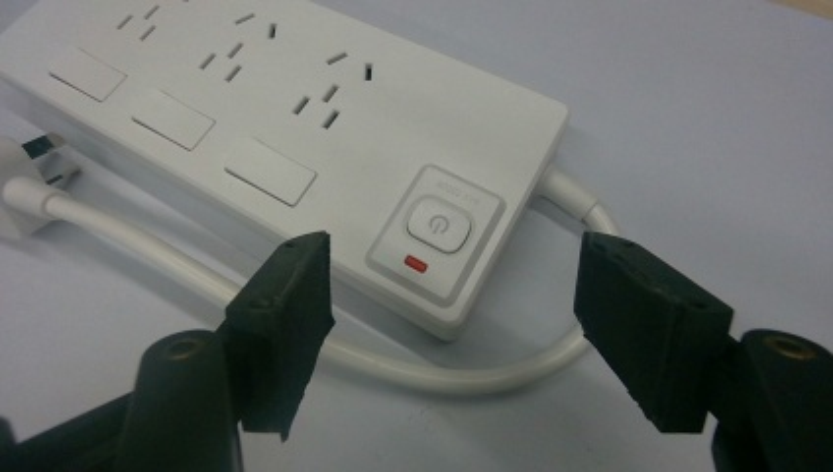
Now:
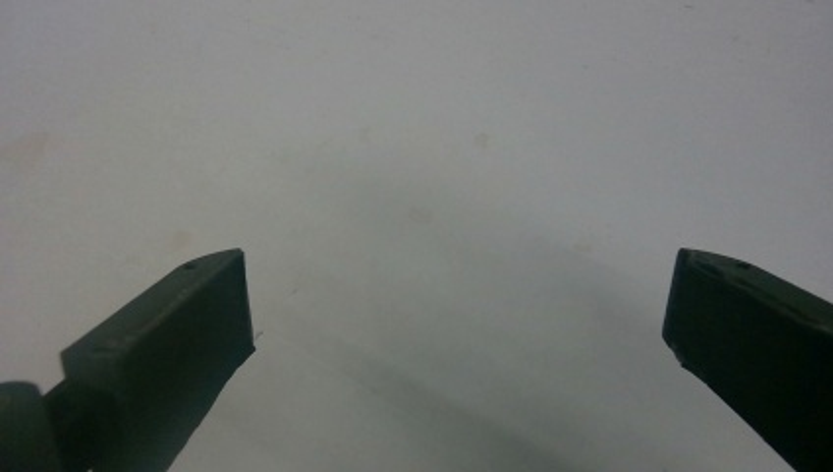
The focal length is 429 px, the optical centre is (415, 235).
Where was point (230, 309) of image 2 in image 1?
on the gripper
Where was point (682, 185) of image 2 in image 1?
out of view
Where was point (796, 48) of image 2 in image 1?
out of view
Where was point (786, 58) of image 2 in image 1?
out of view
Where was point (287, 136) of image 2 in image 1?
out of view
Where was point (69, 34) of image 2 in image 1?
out of view
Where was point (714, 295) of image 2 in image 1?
on the gripper
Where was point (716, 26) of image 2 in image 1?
out of view
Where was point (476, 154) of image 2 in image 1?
out of view
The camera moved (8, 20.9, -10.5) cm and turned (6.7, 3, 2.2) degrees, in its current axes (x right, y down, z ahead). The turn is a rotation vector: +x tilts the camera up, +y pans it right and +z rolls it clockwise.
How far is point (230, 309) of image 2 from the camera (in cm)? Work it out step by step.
Same point in image 1: it moves with the camera, so can't triangulate
Depth by eye ≈ 8.1 cm
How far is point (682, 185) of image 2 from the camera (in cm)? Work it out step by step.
Same point in image 1: out of view, so can't triangulate
Depth by eye ≈ 16.1 cm
